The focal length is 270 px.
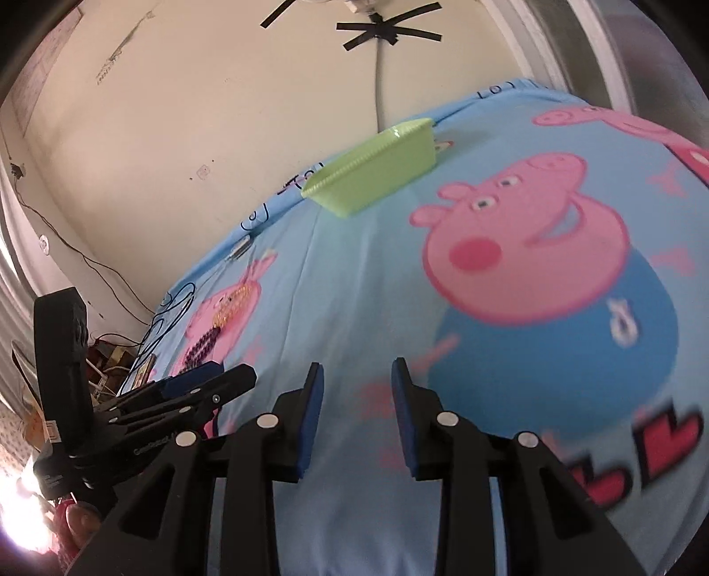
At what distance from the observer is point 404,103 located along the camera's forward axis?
1.414ft

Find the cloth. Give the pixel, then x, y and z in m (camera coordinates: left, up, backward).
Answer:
(364, 288), at (-0.005, 0.009, -0.187)

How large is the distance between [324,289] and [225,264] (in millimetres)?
420

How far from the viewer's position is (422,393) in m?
0.094

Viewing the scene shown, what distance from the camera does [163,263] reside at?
2.141ft

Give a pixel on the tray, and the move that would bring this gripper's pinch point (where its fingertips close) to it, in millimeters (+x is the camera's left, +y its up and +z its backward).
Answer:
(377, 173), offset (-21, 171, -130)

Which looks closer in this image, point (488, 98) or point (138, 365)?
point (488, 98)

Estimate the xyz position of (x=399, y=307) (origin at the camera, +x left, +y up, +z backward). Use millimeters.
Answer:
(-25, -3, -156)

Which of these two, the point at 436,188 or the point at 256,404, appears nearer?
the point at 256,404

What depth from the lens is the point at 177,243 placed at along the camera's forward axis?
616 mm

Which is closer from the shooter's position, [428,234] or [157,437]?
[157,437]

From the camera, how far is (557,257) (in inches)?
4.42

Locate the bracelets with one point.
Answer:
(214, 332)

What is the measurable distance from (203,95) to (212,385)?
60.8 cm

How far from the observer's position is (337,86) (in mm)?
411

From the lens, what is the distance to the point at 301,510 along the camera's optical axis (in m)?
0.100

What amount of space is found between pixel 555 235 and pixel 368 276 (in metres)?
0.130

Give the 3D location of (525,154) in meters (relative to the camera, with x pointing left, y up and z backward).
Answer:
(-0.157, 0.137, -0.188)

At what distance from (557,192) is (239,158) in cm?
58.7

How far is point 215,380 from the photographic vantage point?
15.2cm
